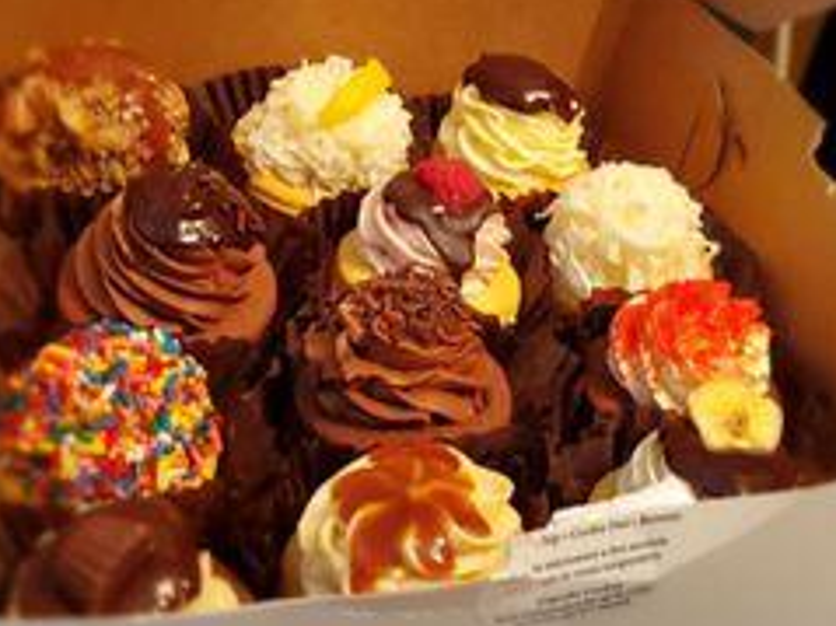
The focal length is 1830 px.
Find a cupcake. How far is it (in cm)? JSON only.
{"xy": [404, 522], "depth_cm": 49.8}
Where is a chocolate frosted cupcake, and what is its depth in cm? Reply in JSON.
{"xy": [124, 568], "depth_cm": 45.6}
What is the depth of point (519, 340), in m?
0.647
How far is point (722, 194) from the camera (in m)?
0.639
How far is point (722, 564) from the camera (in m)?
0.463
